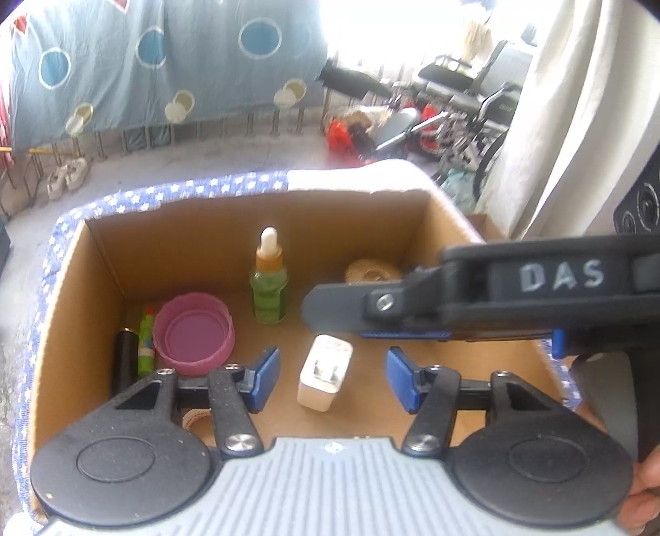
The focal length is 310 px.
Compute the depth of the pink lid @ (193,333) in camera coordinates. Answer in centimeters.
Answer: About 23.6cm
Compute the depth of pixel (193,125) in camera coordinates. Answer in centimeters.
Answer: About 141.4cm
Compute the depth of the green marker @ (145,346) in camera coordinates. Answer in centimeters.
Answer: About 21.4cm
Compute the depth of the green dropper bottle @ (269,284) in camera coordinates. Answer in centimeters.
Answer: About 23.8cm
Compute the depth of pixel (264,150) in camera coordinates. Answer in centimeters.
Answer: About 147.5cm
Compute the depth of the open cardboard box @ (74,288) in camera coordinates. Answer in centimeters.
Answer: About 15.1cm
